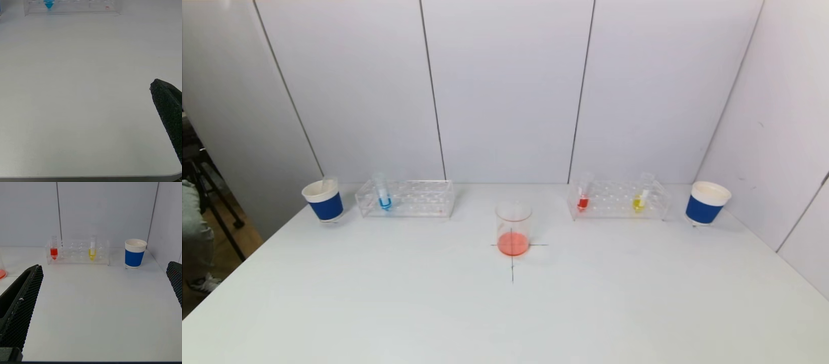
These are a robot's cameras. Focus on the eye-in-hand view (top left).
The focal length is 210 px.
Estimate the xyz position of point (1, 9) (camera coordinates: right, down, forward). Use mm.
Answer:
(-240, -220, 535)

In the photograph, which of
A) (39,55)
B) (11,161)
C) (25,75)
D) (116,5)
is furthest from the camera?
(116,5)

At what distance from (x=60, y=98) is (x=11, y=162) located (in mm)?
113

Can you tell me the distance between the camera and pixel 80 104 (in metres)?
0.29

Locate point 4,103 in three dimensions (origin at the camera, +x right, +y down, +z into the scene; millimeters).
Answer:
(-120, 17, 280)

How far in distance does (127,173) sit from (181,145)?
13.9 cm

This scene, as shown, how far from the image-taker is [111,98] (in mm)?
309

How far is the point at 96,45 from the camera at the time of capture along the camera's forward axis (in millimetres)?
418

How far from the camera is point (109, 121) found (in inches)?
10.88

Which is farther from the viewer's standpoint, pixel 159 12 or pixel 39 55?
pixel 159 12

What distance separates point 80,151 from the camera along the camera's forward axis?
0.781ft

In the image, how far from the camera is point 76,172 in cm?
21.9

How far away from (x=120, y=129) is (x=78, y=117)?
0.178ft

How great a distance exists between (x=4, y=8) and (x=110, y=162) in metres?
0.50

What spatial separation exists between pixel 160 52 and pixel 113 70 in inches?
4.33

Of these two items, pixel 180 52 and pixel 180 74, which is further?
pixel 180 52

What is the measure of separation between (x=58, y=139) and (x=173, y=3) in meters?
0.53

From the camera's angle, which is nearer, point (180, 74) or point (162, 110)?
point (162, 110)

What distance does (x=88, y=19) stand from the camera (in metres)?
0.51

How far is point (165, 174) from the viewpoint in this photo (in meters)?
0.23

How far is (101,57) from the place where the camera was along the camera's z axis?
1.266 feet

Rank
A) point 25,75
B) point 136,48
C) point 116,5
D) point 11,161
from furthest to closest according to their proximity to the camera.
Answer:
point 116,5, point 136,48, point 25,75, point 11,161

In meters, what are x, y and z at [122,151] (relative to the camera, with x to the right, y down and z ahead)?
(0.034, 0.068, 0.244)
